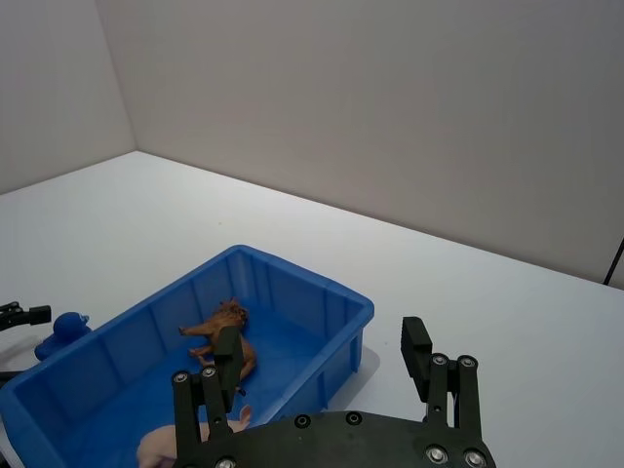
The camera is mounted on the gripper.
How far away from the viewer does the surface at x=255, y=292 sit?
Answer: 430 millimetres
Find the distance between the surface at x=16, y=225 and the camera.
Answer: 640 millimetres
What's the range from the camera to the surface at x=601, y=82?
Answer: 369 millimetres
